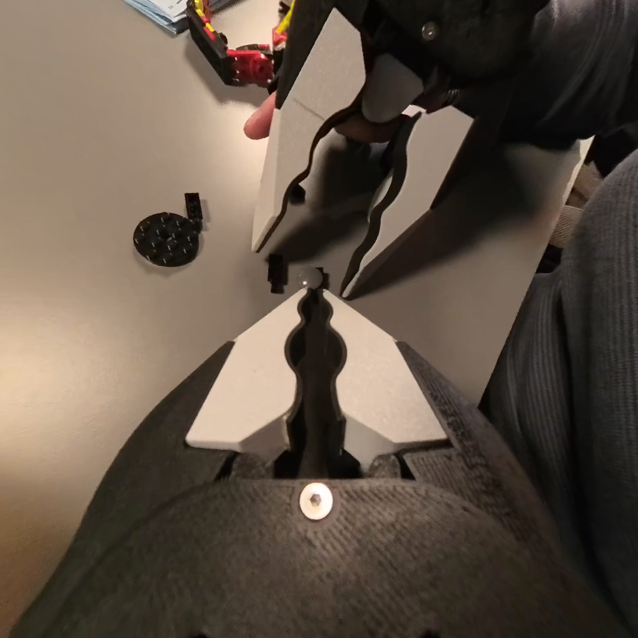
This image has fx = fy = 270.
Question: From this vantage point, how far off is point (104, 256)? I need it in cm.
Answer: Its depth is about 13.8 centimeters.

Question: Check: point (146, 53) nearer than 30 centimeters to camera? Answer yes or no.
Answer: Yes

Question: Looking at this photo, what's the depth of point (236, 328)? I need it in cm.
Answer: That's 14.3 centimeters.

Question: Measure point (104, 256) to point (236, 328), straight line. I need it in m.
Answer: Somewhere around 0.077 meters.

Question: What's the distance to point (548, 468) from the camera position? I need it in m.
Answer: 0.176 meters.

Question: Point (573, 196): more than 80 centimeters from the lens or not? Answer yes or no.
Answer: Yes

